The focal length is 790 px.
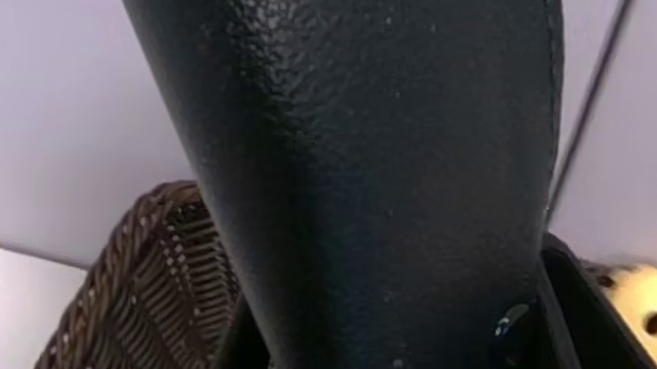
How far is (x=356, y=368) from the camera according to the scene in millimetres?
73

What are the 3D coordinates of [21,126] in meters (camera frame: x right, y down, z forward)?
(-0.149, -0.028, 0.390)

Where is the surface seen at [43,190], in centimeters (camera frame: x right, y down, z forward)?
(-15.2, 0.4, 42.5)

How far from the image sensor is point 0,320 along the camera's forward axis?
44.0cm

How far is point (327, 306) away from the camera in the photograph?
7.1 cm

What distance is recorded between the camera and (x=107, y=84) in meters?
0.351

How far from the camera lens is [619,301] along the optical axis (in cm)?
30.9

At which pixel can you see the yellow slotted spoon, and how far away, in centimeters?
(652, 314), 31.2 centimeters

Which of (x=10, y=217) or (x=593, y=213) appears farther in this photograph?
(x=10, y=217)

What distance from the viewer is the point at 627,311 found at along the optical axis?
0.307 metres

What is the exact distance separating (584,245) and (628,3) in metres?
0.117

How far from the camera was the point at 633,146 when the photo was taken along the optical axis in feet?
0.959

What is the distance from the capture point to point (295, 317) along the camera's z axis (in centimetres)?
7.2

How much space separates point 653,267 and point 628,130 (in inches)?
3.05

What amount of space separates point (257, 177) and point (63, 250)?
425mm

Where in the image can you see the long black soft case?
(354, 126)

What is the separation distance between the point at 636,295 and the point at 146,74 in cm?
22.2
